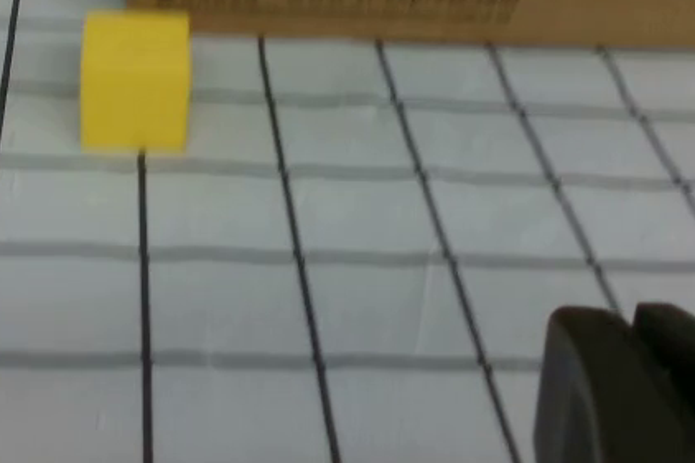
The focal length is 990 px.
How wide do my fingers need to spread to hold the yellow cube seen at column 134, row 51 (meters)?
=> Probably around 0.037 m.
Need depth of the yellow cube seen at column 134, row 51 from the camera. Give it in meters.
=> About 0.346 m from the camera.
